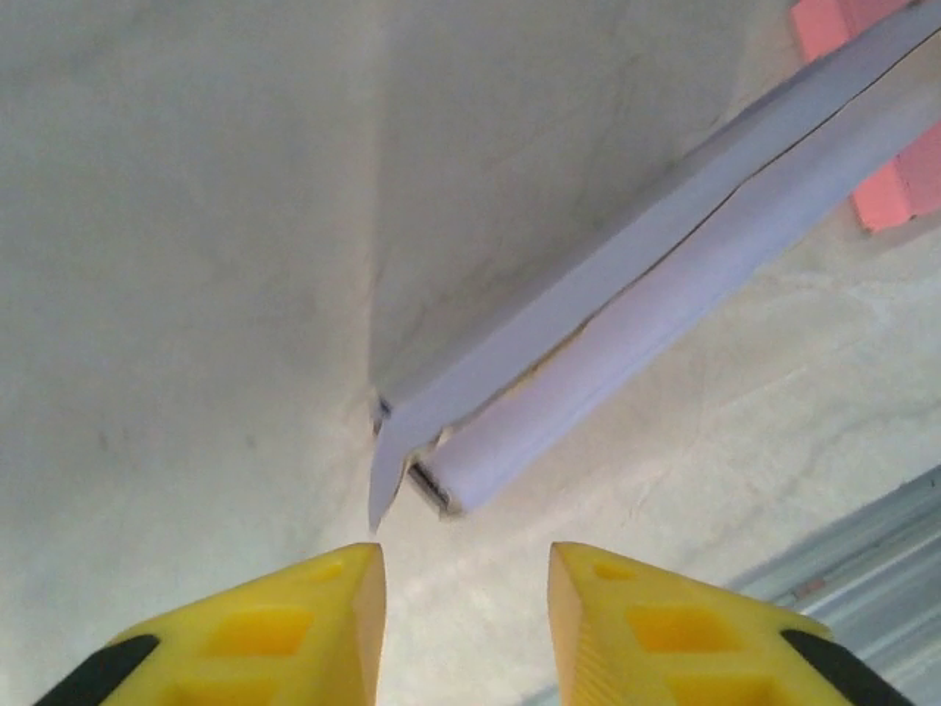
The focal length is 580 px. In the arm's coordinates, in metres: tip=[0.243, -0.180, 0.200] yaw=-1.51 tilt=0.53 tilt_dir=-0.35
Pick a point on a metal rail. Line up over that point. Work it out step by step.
Metal rail: pixel (868, 544)
Going straight down, the gripper lands at: (374, 442)
Gap right in the picture ≈ 0.283 m
Gap up in the picture ≈ -0.070 m
Picture right, in the arm's axes = (cos(yaw), sin(yaw)) = (cos(-1.51), sin(-1.51)) = (0.061, -0.998)
Picture up, in the arm's axes = (-sin(yaw), cos(yaw)) = (0.998, 0.061)
Move = gap right × picture right + gap up × picture up = 0.283 × (0.061, -0.998) + (-0.070) × (0.998, 0.061) = (-0.053, -0.287) m
Target = tip + move = (0.243, -0.180) + (-0.053, -0.287) = (0.190, -0.467) m
Length of the move = √((-0.053)² + (-0.287)²) = 0.292 m
Already lined up (within 0.02 m)? 0.292 ≥ 0.02, so no
